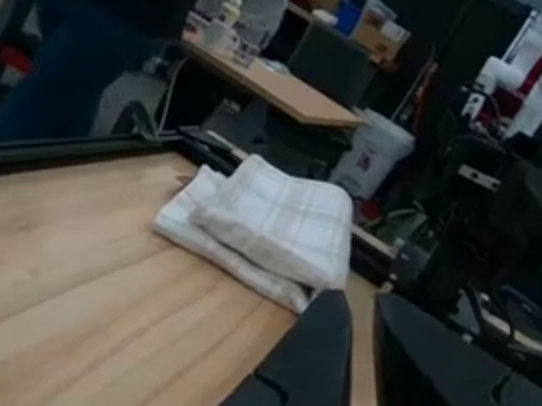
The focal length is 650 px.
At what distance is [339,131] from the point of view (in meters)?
2.489

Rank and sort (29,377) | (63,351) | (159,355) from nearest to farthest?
1. (29,377)
2. (63,351)
3. (159,355)

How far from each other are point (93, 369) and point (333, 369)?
1.112 feet

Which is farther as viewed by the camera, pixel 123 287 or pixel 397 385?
pixel 123 287

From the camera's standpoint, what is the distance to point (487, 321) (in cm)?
78.5

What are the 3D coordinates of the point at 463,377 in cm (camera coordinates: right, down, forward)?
(2.2, 2.0, 7.2)

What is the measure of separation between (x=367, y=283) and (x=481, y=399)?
72.1cm

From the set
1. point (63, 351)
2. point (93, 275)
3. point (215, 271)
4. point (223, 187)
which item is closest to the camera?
point (63, 351)

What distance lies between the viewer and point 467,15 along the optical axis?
458.7 cm

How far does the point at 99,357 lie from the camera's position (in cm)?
39.9

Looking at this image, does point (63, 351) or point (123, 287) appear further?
point (123, 287)

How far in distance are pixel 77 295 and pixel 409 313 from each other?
387mm

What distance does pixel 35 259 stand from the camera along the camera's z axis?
0.460 metres

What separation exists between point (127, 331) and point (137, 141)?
1.209 feet

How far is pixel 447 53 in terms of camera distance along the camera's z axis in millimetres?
4628

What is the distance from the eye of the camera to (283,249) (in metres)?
0.594

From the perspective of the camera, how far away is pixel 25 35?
3136 mm

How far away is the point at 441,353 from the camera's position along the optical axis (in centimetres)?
8.0

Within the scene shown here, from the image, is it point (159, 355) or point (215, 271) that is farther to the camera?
point (215, 271)

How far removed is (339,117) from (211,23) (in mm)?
605

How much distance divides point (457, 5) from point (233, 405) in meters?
4.951

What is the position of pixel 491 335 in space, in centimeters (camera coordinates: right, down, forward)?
(26.5, 15.9, 76.3)

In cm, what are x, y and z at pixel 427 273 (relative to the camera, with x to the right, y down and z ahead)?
(18.5, 8.3, 75.8)
